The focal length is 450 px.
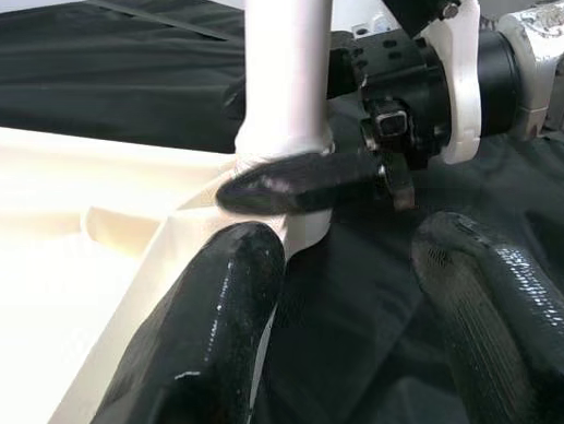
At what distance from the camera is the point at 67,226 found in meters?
0.24

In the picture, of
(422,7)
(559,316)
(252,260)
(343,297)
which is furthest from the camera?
(343,297)

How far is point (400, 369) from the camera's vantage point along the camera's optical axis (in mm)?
206

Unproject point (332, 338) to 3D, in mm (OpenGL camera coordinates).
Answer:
(25, -63, -221)

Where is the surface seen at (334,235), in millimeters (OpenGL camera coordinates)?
(32, -14, -269)

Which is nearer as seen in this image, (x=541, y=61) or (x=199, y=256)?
(x=199, y=256)

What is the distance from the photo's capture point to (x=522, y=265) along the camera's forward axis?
0.07m

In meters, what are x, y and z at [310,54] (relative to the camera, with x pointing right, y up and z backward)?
(0.012, 0.065, -0.181)

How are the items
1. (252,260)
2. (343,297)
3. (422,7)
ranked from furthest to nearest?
(343,297) → (422,7) → (252,260)

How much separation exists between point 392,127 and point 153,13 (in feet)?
1.58

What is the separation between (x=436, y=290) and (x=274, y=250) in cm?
3.5

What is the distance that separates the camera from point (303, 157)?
0.18 m

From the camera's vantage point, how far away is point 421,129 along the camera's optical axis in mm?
182

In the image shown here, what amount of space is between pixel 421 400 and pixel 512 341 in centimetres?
15.4

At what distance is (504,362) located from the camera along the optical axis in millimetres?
60

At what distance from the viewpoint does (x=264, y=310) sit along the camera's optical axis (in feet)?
0.27

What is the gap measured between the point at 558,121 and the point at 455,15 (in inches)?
3.03

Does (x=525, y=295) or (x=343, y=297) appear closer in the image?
(x=525, y=295)

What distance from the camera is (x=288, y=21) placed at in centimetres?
17.4

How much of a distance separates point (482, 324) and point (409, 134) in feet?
0.43

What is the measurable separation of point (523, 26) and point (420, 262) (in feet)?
0.47

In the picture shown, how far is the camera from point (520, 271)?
0.217 ft
